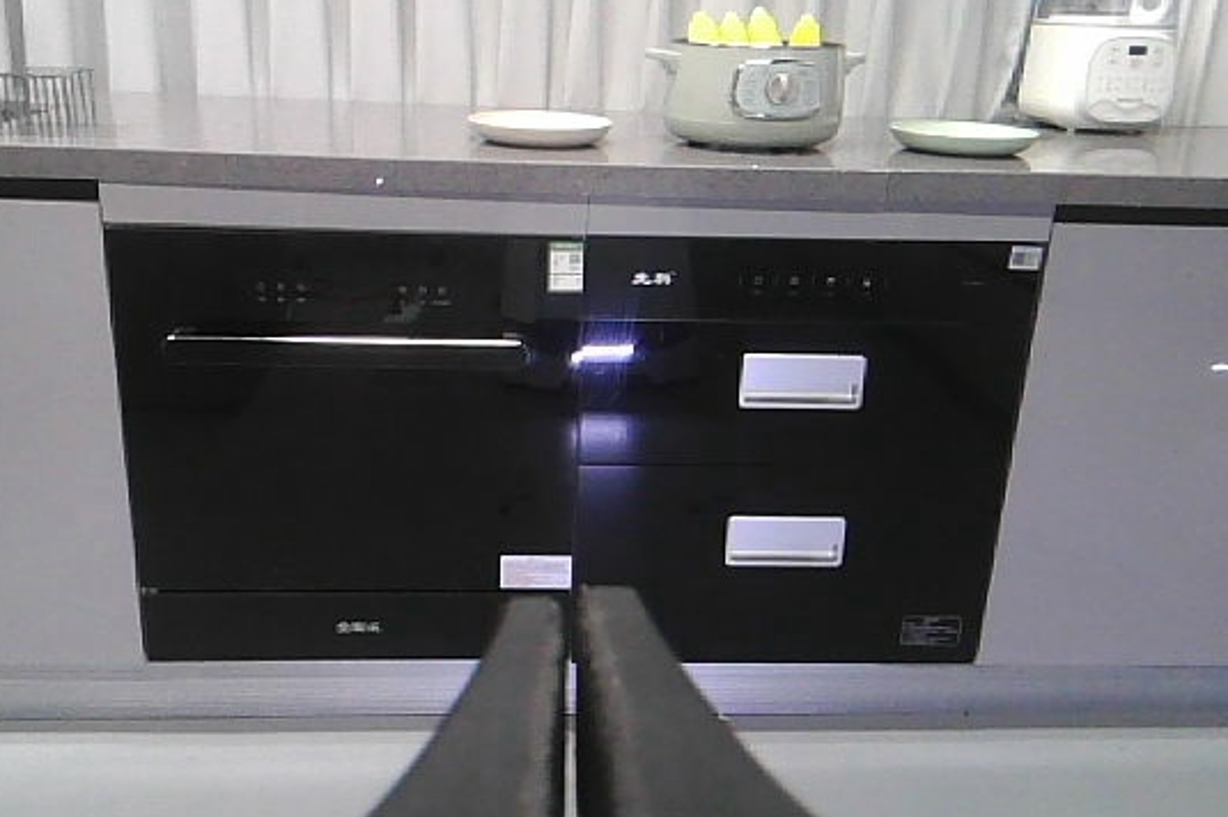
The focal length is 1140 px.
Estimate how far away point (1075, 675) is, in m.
1.671
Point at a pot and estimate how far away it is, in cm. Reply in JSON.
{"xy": [756, 99], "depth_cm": 144.4}
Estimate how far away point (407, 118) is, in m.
1.717
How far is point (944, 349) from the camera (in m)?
1.482
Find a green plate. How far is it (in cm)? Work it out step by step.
Position in the image: (962, 136)
Endpoints: (891, 134), (1030, 143)
Apparent size = √((1030 - 891)² + (143 - 134)²) = 139 px
True size ≈ 17.6 cm
Depth = focal length · true size / apparent size = 1140 · 17.6 / 139 = 144.3 cm
